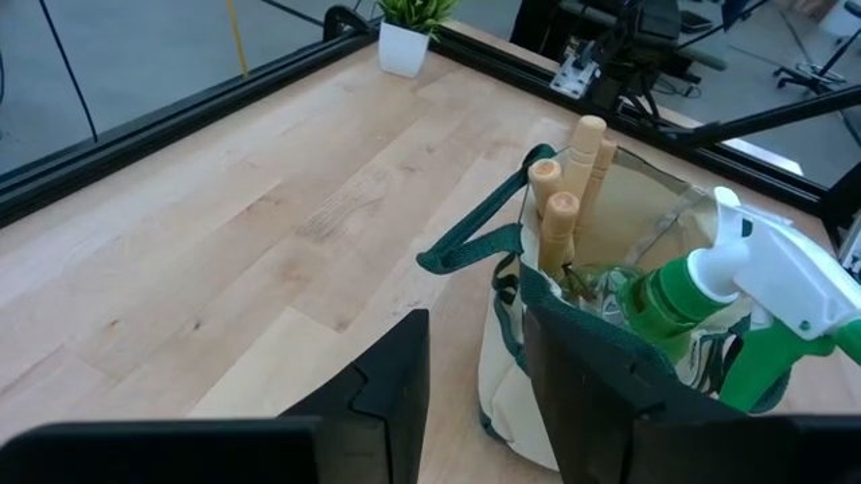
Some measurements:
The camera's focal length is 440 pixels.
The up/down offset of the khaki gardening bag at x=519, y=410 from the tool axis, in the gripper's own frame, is 11.3 cm down.
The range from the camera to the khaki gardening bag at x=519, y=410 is 24.2 cm.
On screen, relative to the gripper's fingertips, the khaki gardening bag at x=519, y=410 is lower.
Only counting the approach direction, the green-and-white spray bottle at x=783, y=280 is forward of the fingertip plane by 5.5 cm.
